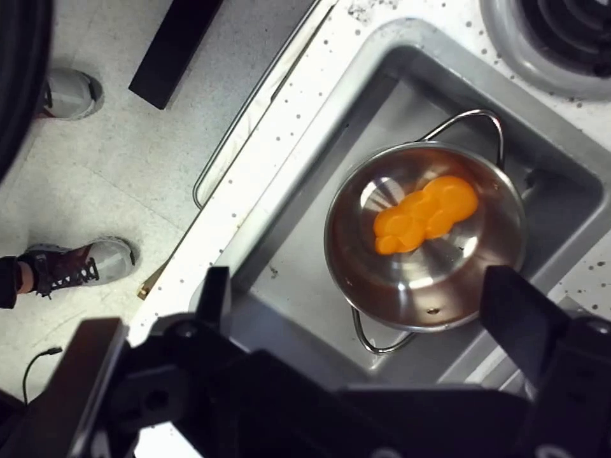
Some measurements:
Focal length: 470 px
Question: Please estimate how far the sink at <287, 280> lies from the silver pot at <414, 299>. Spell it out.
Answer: Four inches

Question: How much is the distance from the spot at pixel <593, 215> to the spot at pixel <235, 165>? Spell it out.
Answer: Nine inches

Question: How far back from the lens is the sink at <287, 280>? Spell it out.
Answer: Fifteen inches

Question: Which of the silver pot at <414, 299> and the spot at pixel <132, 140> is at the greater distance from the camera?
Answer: The spot at pixel <132, 140>

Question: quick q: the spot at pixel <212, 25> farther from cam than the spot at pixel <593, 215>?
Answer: Yes

